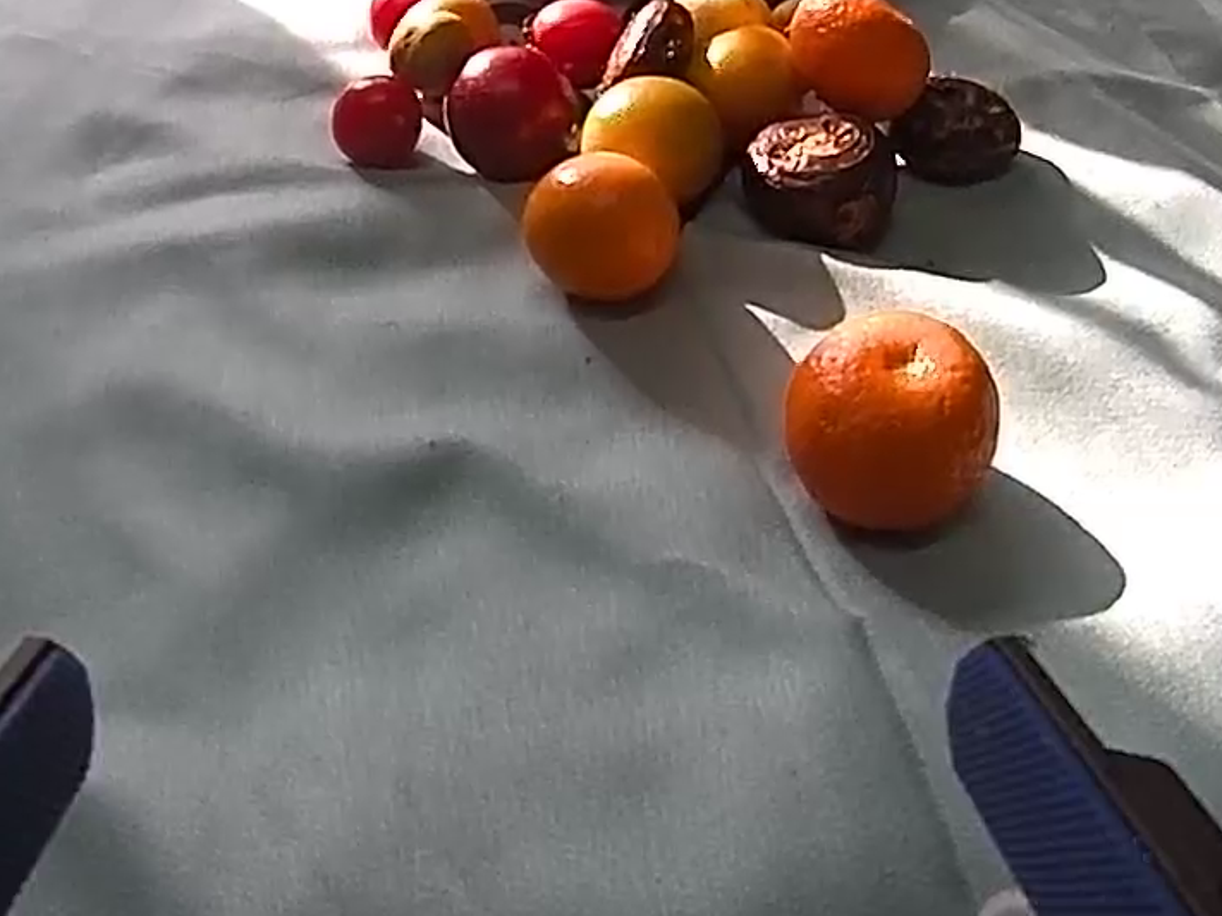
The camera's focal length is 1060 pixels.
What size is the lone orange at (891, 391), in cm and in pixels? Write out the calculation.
Real size ≈ 4.6 cm
Edge pixels: (891, 310), (891, 535)
Size in pixels = 535 − 310 = 225 px
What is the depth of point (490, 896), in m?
0.15
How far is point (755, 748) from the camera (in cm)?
17.0
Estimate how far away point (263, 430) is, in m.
0.25
